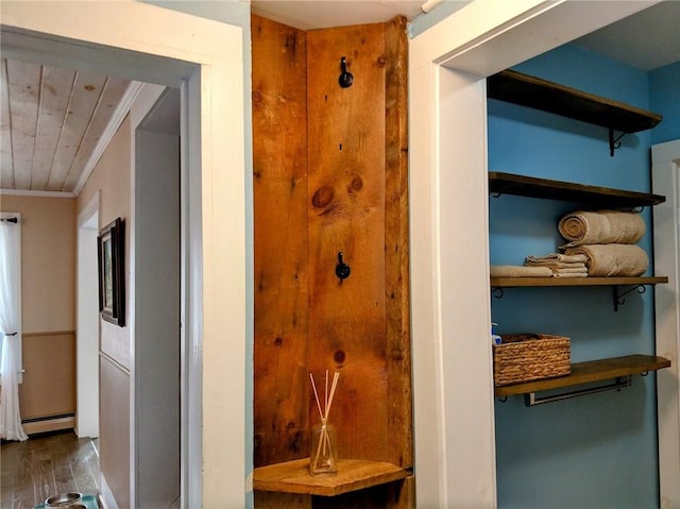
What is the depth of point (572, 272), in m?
1.687
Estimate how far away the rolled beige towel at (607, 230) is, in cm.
181.8
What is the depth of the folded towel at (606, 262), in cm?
179.6
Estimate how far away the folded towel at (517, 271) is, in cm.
152.8
